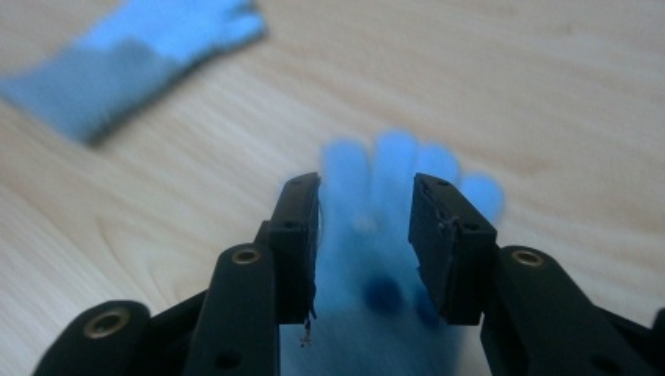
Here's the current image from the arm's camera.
**Question:** I'd like the distance from the camera to the spot at pixel [294, 122].
(A) 130.8 cm
(B) 33.2 cm
(C) 16.7 cm
(D) 65.9 cm
**Answer:** C

**Question:** Depth reading at the spot at pixel [603, 162]?
(A) 9.6 cm
(B) 24.6 cm
(C) 39.5 cm
(D) 15.4 cm
**Answer:** D

**Question:** Looking at this photo, what's the depth of the spot at pixel [604, 133]?
(A) 11.2 cm
(B) 16.1 cm
**Answer:** B

